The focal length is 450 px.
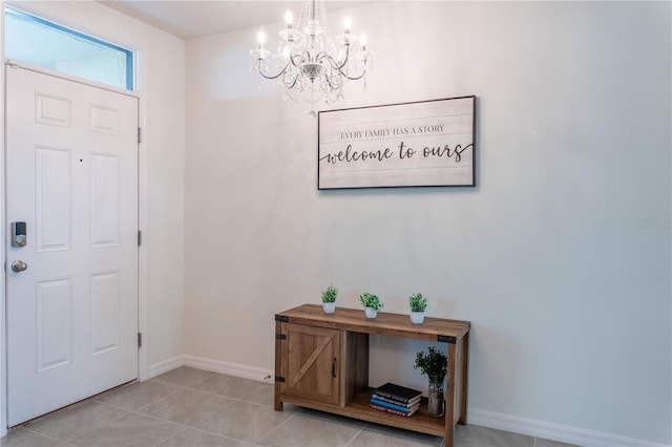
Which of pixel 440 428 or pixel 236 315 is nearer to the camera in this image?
pixel 440 428

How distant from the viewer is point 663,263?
7.70 feet

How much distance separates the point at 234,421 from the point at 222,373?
902 mm

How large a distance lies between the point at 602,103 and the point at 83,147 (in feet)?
10.3

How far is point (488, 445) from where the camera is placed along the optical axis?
2.49 m

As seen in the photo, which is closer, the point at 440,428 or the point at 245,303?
the point at 440,428

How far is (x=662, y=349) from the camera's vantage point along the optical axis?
2.35 m

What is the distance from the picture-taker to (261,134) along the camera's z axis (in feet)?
11.3

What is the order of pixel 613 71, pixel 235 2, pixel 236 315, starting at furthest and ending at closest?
pixel 236 315 > pixel 235 2 > pixel 613 71

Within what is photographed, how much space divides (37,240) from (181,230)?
116 cm

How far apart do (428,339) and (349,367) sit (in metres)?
0.57

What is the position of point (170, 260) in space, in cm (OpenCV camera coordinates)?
(-134, 30, 368)

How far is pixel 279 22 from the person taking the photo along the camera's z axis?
334 cm

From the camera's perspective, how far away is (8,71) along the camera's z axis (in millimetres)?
2561

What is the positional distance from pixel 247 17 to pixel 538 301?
2730mm

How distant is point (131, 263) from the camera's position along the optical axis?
3348 millimetres

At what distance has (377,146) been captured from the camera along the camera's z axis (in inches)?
117

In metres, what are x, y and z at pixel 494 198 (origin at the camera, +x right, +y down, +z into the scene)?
(0.94, -0.15, 2.70)

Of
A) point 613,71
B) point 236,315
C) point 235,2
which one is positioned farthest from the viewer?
point 236,315

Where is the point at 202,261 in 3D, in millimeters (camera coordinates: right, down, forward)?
(-1100, 315, 3721)

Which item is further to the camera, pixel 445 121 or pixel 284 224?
pixel 284 224

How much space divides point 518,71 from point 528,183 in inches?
25.7

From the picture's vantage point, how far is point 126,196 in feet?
10.8
